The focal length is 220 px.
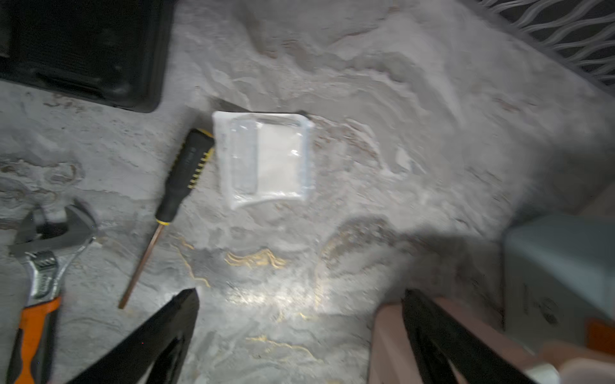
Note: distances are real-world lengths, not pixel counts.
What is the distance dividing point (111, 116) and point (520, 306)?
64.4 cm

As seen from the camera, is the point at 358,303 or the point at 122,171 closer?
the point at 122,171

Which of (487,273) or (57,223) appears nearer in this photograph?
(57,223)

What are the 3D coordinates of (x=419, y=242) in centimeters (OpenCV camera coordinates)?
(17.6, 8.5, 32.4)

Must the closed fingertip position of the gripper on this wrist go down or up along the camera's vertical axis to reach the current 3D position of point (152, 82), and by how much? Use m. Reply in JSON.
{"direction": "up", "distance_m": 0.123}

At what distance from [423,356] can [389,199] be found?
23.2cm

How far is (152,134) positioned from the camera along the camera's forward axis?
212mm

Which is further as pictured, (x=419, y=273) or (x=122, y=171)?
(x=419, y=273)

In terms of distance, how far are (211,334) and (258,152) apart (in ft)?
0.679

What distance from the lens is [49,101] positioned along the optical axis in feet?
0.620

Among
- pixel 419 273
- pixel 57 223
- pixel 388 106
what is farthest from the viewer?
pixel 419 273

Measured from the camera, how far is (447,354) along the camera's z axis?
7.0 cm

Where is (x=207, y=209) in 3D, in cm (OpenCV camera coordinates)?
(-10.3, 2.8, 23.3)

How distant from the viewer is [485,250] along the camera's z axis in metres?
0.368

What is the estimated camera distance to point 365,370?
12.79 inches

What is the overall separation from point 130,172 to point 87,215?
55 millimetres

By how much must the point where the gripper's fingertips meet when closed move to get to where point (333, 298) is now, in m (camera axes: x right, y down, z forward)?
(0.042, 0.097, 0.197)

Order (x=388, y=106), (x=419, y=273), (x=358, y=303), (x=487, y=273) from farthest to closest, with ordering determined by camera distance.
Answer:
(x=487, y=273) → (x=419, y=273) → (x=358, y=303) → (x=388, y=106)

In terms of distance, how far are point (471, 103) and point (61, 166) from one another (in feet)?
1.639

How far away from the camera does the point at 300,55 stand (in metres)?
0.242

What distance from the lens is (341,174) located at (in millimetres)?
273

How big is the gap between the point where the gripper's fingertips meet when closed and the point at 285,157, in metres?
0.172

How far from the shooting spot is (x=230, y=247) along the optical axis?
0.805 feet

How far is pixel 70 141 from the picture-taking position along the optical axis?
19.6 cm

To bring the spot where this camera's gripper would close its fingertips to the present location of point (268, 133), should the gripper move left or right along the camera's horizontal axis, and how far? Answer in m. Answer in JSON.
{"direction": "left", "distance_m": 0.037}

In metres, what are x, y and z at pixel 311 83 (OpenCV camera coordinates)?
(0.010, -0.107, 0.249)

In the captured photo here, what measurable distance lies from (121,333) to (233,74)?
28.0 centimetres
